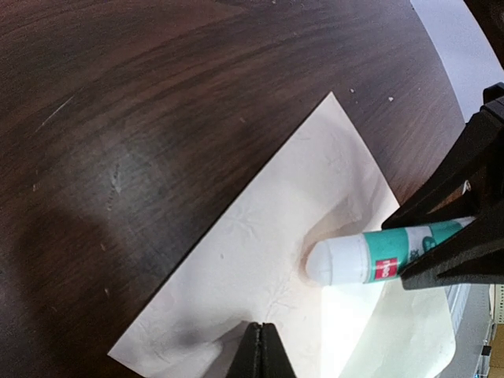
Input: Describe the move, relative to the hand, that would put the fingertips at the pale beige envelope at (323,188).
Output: right by 30 mm, then up by 38 mm, then forward by 55 mm
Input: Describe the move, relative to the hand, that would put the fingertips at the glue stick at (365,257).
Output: right by 42 mm, then up by 23 mm, then forward by 18 mm
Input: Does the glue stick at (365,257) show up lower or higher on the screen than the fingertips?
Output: higher
